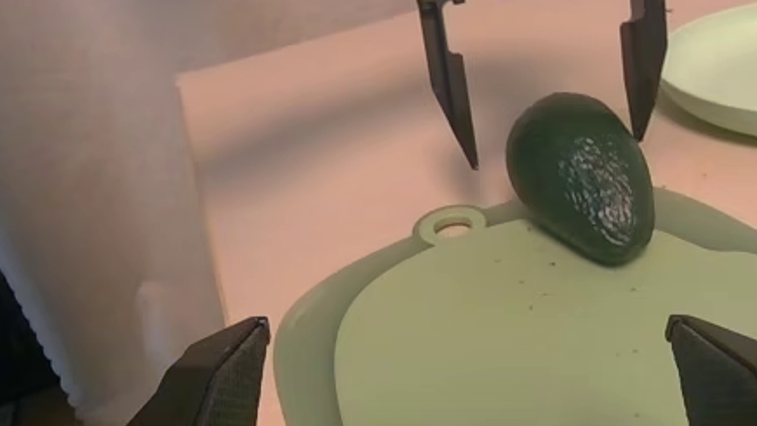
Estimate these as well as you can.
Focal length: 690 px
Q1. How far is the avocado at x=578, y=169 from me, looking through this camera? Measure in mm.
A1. Maybe 309 millimeters.

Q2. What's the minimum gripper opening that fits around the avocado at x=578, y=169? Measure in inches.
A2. 2.3 inches or so.

